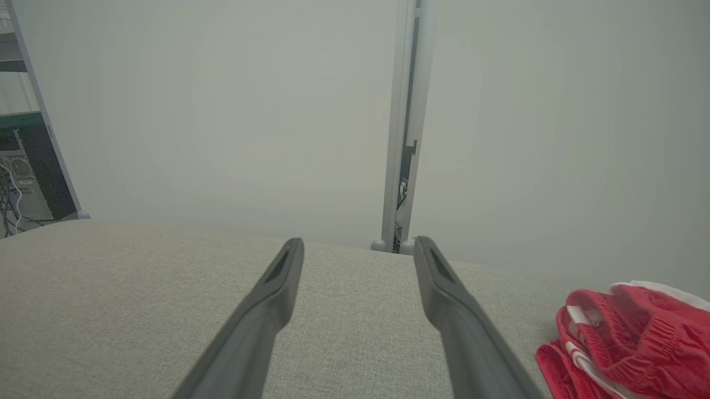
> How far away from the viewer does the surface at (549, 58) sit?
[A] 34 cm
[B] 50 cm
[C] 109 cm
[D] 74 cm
B
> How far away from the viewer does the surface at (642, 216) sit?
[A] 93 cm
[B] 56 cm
B
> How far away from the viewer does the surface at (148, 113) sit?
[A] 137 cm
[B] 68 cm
B
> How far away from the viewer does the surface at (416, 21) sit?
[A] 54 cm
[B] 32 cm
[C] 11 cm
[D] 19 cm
A
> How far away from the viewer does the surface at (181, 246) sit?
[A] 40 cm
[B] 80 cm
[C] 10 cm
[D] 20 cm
A
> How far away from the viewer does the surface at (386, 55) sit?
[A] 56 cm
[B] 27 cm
A
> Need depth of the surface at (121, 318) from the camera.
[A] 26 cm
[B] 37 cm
A
